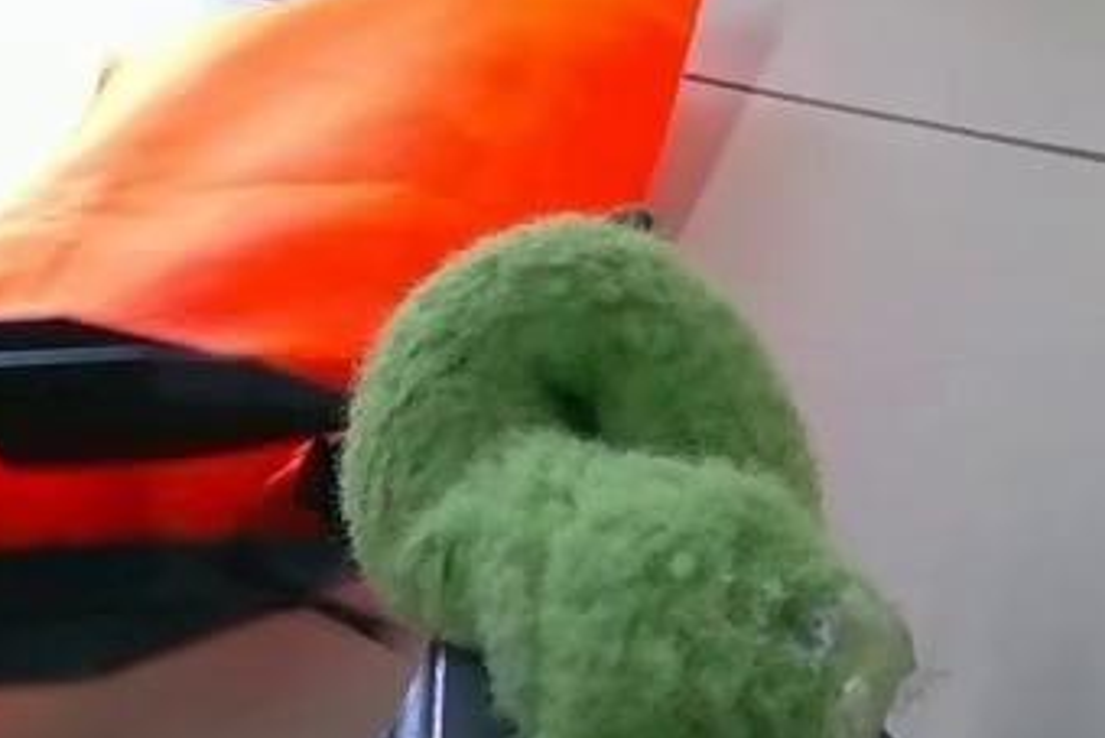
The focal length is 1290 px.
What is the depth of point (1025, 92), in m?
0.26
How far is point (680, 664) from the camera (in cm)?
6.3
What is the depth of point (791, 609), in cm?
6.4
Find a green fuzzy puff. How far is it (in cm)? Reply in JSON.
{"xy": [580, 463], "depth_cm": 7.7}
